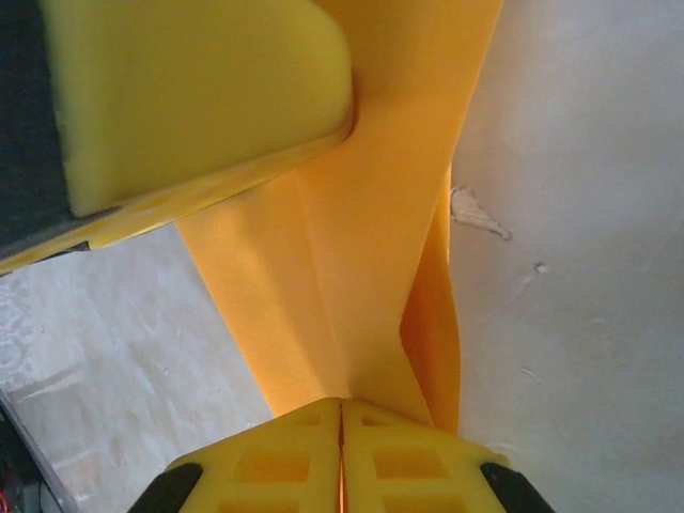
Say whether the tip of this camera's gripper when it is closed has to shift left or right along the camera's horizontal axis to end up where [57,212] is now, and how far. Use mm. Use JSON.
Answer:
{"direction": "left", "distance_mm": 29}

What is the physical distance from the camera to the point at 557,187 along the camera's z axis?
6.4cm

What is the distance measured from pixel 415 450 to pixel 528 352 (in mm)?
25

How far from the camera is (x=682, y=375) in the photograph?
5.6cm

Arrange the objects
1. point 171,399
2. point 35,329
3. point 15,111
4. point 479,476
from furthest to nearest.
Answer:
point 35,329, point 171,399, point 479,476, point 15,111

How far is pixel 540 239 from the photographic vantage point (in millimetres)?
66

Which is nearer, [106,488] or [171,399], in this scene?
[171,399]

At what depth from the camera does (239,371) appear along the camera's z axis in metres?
0.121

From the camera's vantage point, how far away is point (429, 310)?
0.250 feet

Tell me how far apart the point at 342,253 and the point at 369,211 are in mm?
11

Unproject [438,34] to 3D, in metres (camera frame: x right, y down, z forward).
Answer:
(0.016, -0.037, 0.069)

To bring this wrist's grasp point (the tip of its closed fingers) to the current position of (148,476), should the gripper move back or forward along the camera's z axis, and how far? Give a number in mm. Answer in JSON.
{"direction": "forward", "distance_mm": 75}

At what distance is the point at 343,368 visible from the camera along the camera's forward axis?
9.0 cm

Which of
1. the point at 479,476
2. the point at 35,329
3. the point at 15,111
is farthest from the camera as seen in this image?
the point at 35,329

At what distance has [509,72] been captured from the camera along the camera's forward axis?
0.067m

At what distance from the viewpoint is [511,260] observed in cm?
6.9

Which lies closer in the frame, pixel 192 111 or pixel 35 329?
pixel 192 111

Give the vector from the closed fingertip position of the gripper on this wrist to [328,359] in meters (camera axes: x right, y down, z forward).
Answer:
(-0.004, -0.013, 0.002)

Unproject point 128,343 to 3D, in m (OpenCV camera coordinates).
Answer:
(-0.086, 0.033, 0.168)

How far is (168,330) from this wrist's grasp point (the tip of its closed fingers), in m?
0.082

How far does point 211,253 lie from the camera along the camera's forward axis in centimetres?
12.0

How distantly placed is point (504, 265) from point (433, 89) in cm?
3.2

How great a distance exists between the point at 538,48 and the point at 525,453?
0.215ft

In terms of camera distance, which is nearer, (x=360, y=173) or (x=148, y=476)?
(x=360, y=173)

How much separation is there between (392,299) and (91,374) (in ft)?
0.597

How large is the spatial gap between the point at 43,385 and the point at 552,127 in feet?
0.983

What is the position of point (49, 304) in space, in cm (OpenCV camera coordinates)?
(-16.2, 2.4, 23.0)
